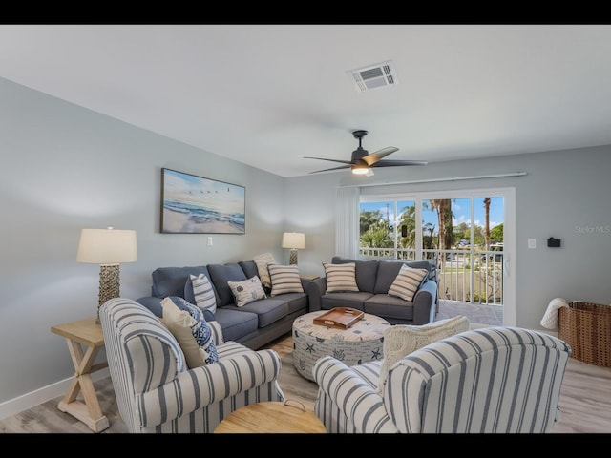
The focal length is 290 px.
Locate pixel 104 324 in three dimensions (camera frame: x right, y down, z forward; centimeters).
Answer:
(-113, 54, 163)

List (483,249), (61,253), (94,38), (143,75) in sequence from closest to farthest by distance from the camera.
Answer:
(94,38)
(143,75)
(61,253)
(483,249)

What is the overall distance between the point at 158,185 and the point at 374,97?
2358mm

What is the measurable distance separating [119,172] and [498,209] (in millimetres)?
4575

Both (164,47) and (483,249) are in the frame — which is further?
(483,249)

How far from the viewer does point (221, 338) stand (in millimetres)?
2211

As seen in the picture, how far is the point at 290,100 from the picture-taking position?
2326 millimetres

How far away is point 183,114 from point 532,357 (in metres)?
2.90

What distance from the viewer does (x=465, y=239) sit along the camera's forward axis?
4.29 meters

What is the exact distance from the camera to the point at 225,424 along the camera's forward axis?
119 centimetres

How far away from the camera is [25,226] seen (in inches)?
85.0

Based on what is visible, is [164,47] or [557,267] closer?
[164,47]

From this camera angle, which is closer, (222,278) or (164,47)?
(164,47)

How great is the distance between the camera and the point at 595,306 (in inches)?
130

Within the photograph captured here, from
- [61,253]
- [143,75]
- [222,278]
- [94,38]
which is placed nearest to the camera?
[94,38]

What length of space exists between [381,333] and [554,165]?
3153mm

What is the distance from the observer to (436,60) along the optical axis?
5.81 feet

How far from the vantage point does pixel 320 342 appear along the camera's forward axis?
243cm

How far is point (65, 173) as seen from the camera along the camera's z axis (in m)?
2.38

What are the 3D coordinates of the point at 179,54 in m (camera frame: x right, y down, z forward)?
(-0.76, -1.04, 1.74)

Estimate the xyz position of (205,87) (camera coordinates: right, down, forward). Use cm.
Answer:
(-73, -104, 214)

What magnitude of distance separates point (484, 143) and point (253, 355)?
3414 mm

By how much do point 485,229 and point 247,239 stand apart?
3448mm
